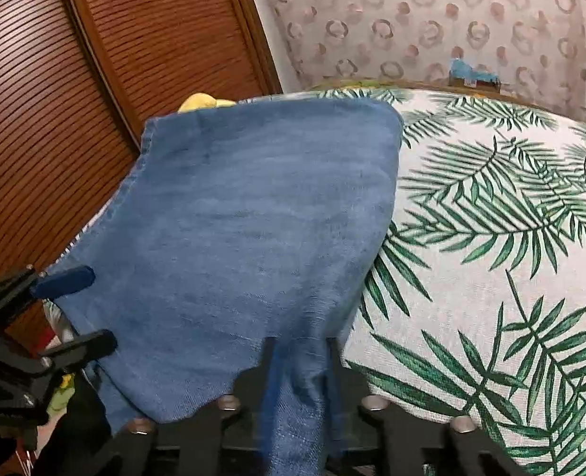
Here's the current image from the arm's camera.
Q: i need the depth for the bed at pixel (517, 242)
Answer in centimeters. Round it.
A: 15 cm
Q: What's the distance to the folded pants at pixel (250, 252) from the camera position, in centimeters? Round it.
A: 17 cm
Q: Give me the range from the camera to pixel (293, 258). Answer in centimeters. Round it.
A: 16 cm
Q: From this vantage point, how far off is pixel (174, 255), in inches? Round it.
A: 7 in
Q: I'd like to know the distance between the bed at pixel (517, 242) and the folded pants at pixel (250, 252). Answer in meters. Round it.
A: 0.16 m
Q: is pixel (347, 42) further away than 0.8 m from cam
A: yes
